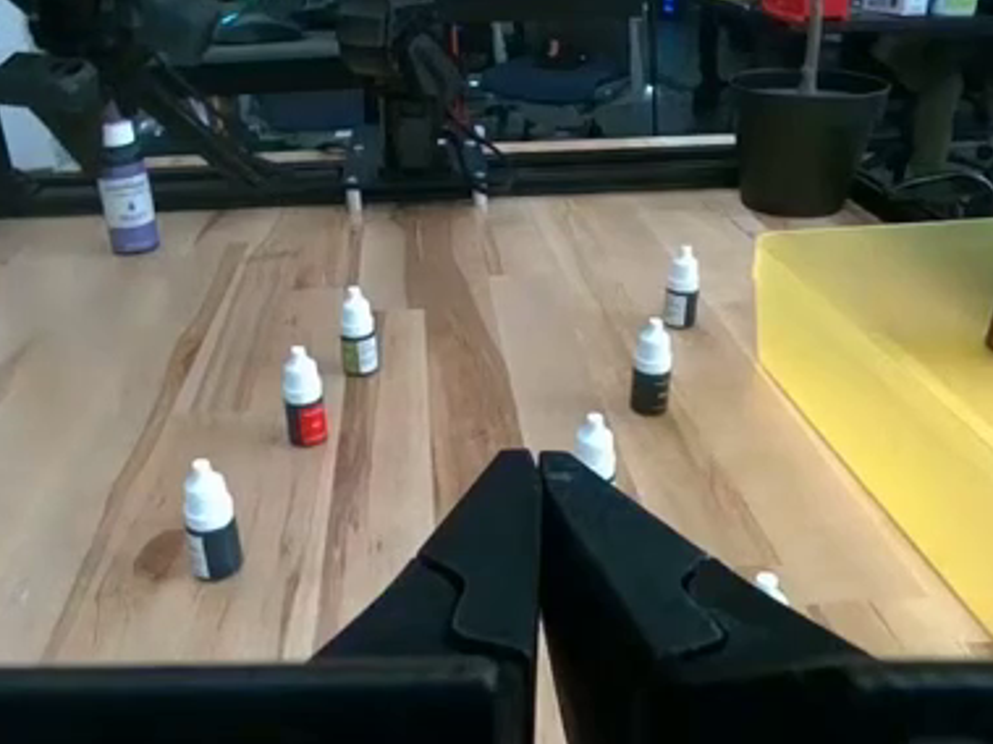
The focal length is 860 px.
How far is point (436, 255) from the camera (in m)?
0.621
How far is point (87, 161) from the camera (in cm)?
58.8
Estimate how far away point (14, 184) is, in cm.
72.3
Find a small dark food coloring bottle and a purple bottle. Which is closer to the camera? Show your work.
Small dark food coloring bottle: pixel (213, 522), depth ≈ 31.9 cm
Purple bottle: pixel (124, 182), depth ≈ 62.0 cm
Comparison: 31.9 < 62.0
Closer to the camera: small dark food coloring bottle
